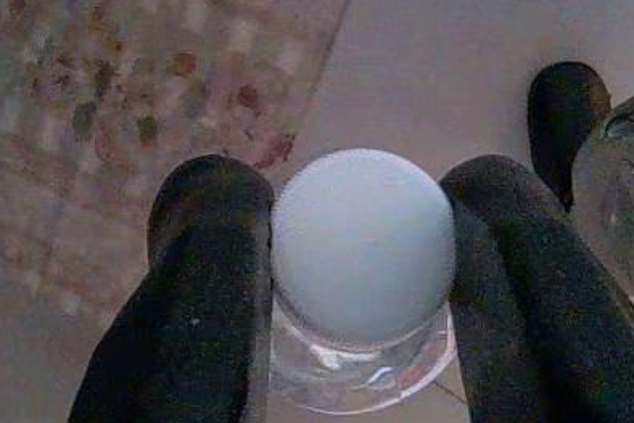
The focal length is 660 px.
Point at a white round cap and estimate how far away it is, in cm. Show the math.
Pixel: (362, 250)
Edge pixels: (363, 150), (363, 343)
Span in pixels = 343 - 150 = 193 px
Real span ≈ 2.6 cm
Depth = focal length * real span / span in pixels = 660 * 2.6 / 193 = 8.9 cm
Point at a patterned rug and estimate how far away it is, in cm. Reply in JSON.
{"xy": [129, 16], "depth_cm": 67.6}
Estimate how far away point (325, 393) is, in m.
0.109
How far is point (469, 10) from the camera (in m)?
0.615
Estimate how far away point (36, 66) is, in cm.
70.2
